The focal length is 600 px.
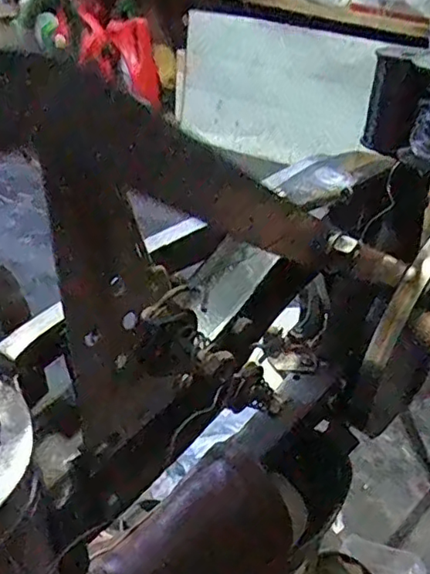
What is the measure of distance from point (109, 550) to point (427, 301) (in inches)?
10.37

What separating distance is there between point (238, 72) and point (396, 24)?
0.427m

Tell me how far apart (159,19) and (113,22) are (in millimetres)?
135

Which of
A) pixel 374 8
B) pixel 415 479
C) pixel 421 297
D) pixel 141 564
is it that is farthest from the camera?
pixel 374 8

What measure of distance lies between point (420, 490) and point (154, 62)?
1.279 meters

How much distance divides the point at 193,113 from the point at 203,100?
5.3 centimetres

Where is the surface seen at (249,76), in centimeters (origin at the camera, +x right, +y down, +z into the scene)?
(9.0, -54.5, 160.3)

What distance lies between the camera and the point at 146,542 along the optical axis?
32.7cm

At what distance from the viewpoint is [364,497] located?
894mm

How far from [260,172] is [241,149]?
0.394ft

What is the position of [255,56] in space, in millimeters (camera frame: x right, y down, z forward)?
(104, -581, 1564)

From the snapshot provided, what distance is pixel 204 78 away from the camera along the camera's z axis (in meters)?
1.644

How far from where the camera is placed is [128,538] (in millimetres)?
324

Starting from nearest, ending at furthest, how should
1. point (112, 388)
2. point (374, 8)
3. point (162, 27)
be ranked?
1. point (112, 388)
2. point (374, 8)
3. point (162, 27)

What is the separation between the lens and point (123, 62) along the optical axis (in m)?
1.682

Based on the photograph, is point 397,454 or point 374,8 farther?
point 374,8

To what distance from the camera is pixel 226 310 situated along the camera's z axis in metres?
0.244

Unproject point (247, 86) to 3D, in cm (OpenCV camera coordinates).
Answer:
(8.6, -52.6, 162.3)

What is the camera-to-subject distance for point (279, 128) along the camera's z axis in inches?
65.66

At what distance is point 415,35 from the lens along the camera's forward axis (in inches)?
52.45

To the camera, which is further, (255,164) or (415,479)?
(255,164)

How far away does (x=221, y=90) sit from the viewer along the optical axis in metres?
1.654

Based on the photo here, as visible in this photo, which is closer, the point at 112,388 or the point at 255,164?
the point at 112,388
